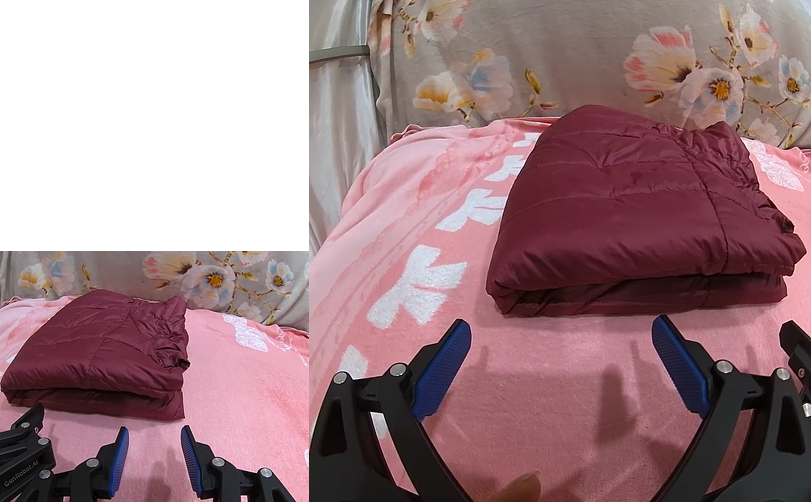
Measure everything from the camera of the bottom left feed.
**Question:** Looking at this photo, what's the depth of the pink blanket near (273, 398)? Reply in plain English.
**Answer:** The camera is separated from the pink blanket near (273, 398) by 8.8 inches.

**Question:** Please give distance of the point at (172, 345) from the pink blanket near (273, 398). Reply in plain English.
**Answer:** The direct distance between the point at (172, 345) and the pink blanket near (273, 398) works out to 7.6 inches.

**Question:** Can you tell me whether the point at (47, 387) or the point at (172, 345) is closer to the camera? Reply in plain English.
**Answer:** Comparing the point at (47, 387) with the point at (172, 345), the nearer to the camera is the point at (47, 387).

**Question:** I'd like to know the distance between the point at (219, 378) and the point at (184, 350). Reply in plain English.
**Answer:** The distance from the point at (219, 378) to the point at (184, 350) is 4.1 inches.

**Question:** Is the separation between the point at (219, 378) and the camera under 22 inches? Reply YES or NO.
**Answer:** YES

